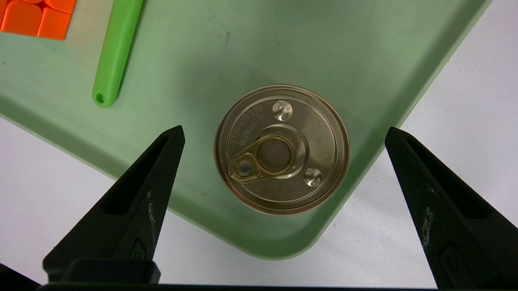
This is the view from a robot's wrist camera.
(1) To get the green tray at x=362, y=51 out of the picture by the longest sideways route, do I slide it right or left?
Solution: Left.
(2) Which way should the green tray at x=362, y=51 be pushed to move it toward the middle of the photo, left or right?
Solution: Left.
